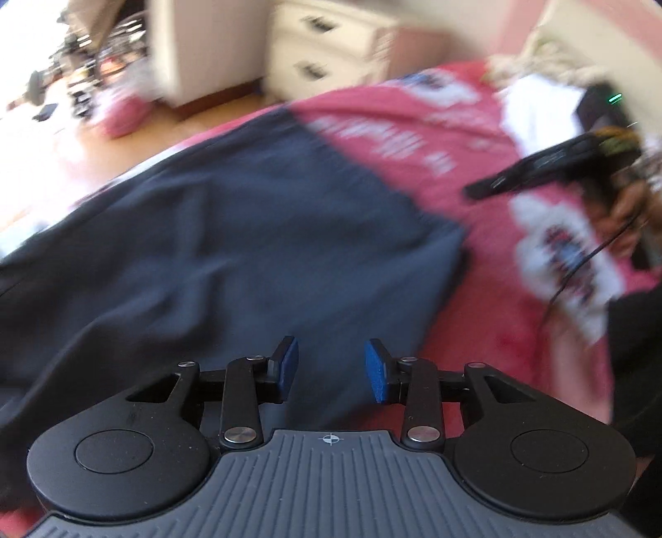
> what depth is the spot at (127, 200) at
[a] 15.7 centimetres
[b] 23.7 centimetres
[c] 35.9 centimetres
[b]
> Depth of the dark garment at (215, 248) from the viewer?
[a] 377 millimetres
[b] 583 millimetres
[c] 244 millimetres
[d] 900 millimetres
[c]
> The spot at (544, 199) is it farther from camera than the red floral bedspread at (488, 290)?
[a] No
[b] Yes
[b]
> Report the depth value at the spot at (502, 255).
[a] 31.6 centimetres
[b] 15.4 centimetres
[a]
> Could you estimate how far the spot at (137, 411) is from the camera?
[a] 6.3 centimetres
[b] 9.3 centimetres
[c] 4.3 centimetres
[a]
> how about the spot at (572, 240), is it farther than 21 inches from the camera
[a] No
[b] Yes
[a]
